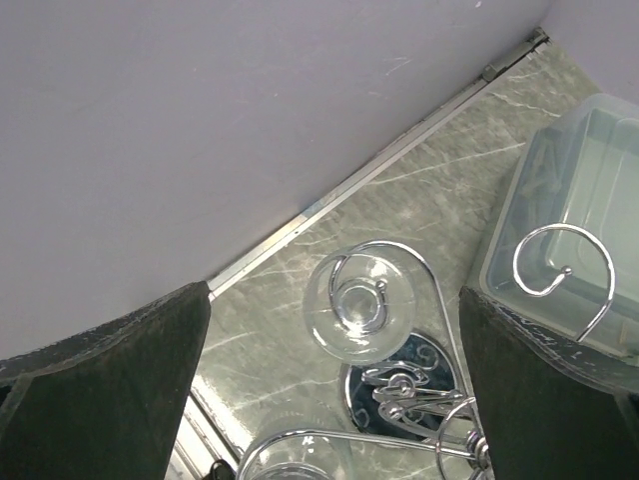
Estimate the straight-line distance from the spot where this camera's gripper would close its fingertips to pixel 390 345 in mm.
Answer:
391

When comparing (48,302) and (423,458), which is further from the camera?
(423,458)

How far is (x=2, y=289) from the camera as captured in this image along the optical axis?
30.1 cm

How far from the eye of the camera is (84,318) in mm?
432

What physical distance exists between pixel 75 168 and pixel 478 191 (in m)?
0.48

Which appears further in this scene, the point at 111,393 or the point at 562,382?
the point at 111,393

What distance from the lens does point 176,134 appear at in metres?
0.28

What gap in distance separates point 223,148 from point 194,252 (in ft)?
0.58

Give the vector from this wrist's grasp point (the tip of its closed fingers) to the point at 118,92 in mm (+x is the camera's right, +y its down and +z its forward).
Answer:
(-106, -93, 75)

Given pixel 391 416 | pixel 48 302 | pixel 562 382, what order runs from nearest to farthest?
pixel 562 382
pixel 48 302
pixel 391 416

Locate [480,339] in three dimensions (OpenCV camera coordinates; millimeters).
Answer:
(46, 28, 119)

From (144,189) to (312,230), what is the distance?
0.935 feet

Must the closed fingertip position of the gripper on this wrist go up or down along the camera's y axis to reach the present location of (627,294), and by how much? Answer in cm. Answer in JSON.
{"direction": "down", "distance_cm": 2.7}

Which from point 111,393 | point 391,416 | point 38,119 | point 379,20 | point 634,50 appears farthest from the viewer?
point 634,50

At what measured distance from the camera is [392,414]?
505 millimetres

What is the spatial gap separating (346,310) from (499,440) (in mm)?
418

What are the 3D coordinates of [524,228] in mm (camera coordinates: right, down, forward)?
(202, -11, 410)

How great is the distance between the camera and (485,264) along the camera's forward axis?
1.470 ft

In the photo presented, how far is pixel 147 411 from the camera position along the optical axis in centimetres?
10.9

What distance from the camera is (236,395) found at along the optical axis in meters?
0.53

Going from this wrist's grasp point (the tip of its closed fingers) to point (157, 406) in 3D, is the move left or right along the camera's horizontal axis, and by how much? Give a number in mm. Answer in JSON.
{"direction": "left", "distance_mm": 47}

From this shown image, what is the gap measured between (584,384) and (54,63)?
0.724ft

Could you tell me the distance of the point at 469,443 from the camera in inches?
19.61

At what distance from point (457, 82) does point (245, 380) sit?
1.608ft

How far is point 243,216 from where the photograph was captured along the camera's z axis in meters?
0.48

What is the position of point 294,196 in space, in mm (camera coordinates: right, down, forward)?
(-30, -53, 532)
